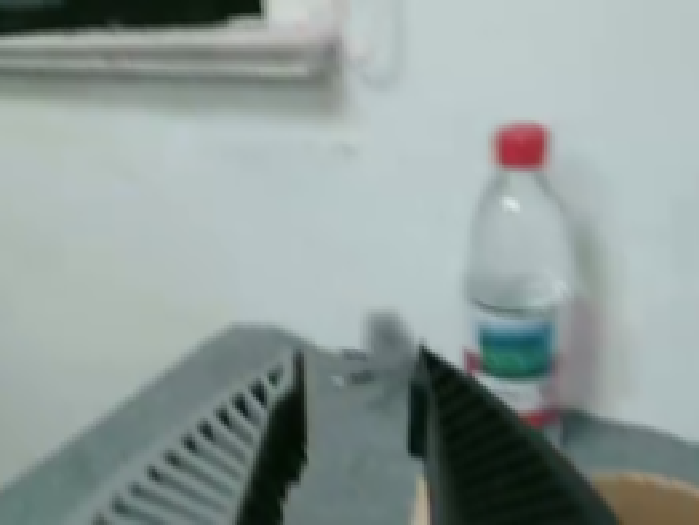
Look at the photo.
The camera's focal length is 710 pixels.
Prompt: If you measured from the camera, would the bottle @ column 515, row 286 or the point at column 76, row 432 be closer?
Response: the bottle @ column 515, row 286

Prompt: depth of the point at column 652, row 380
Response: 0.480 m

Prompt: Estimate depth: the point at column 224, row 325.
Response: 0.681 m

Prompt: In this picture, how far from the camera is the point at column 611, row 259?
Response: 0.464 m

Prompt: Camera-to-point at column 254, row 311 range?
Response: 0.653 m

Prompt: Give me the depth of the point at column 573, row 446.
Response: 0.488 m

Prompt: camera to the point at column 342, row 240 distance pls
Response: 0.573 m

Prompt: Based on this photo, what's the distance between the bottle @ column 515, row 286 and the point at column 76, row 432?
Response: 0.669 m

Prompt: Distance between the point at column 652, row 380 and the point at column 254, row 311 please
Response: 0.342 m

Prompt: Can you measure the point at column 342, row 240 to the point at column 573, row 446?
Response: 0.231 m

